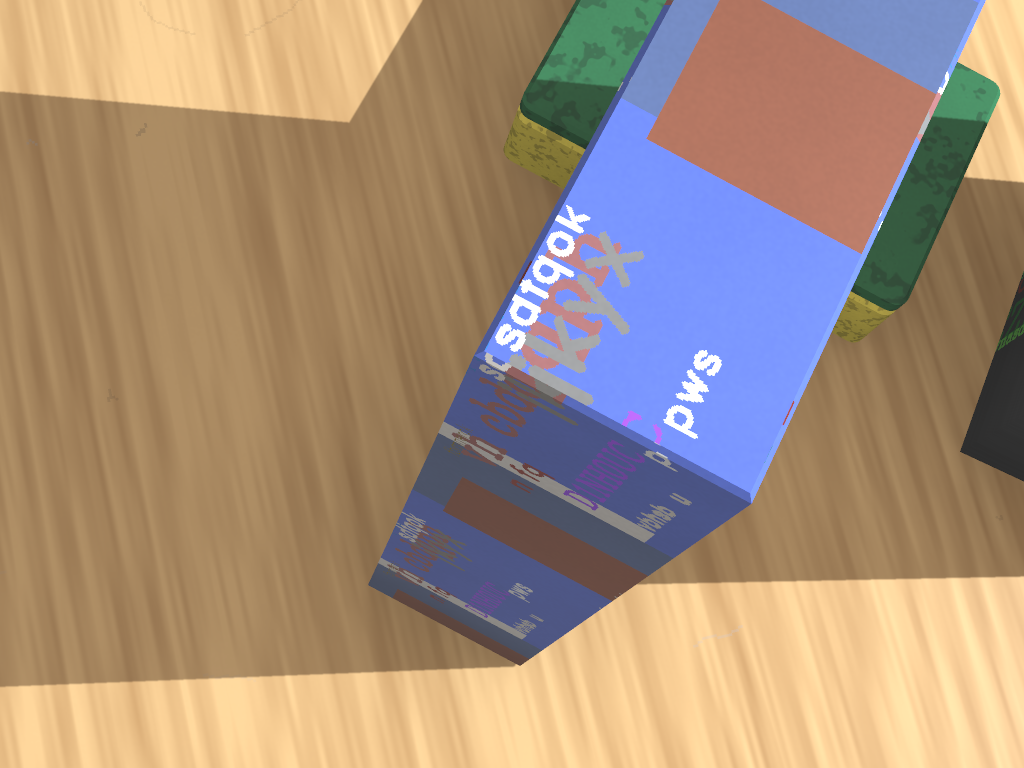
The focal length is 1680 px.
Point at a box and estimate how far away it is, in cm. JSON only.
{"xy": [669, 309], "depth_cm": 19.9}
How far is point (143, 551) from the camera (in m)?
0.35
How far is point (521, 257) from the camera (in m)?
0.38
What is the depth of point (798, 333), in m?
0.20
